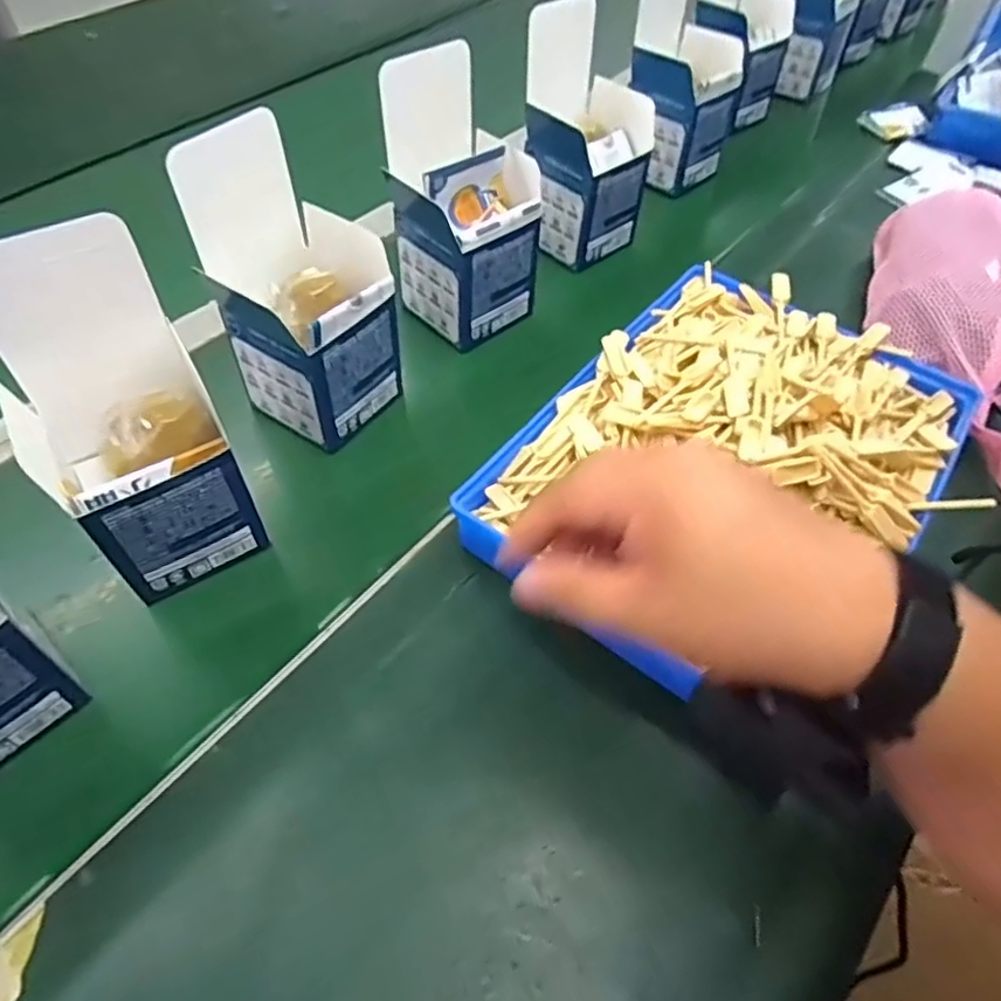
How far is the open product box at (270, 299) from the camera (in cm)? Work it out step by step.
Opposite edges: (234, 117), (351, 438)
Physical size ≈ 22.0 cm
Apparent size = √((351 − 234)² + (438 − 117)²) = 342 px
Focal length ≈ 700 px
Depth = focal length × physical size ÷ apparent size = 700 × 22.0 ÷ 342 = 45.0 cm
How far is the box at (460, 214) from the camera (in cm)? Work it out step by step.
Opposite edges: (444, 43), (482, 342)
Physical size ≈ 22.8 cm
Apparent size = √((482 − 444)² + (342 − 43)²) = 301 px
Depth = focal length × physical size ÷ apparent size = 700 × 22.8 ÷ 301 = 53.0 cm
